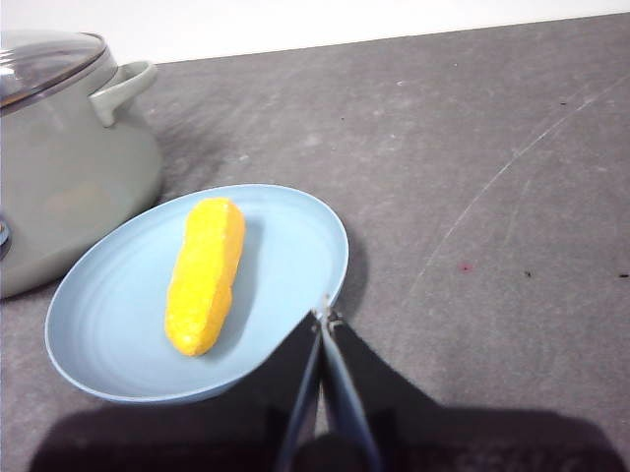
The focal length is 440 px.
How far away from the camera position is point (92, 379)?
252mm

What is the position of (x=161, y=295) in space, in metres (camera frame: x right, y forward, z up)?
(-0.113, 0.313, -0.043)

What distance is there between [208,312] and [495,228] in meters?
0.205

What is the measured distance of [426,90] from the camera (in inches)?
20.69

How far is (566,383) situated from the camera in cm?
22.0

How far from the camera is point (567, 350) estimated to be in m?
0.234

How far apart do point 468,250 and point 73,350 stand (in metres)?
0.261

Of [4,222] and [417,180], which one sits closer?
[4,222]

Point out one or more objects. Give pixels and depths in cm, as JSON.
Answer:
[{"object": "corn", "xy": [204, 273], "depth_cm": 27.3}, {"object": "plate", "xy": [109, 315], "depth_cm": 30.4}]

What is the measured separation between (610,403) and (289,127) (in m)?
0.406

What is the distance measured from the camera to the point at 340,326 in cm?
11.6

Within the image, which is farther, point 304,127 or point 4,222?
point 304,127

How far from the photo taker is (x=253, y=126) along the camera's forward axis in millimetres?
534

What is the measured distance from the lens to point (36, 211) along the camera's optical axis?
0.993 feet

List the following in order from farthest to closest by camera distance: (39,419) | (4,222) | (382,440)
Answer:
(4,222) → (39,419) → (382,440)

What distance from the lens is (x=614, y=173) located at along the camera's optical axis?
34.2 centimetres

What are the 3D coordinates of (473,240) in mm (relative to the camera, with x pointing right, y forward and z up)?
(105, 311, -4)

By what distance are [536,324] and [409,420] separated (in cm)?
22.3
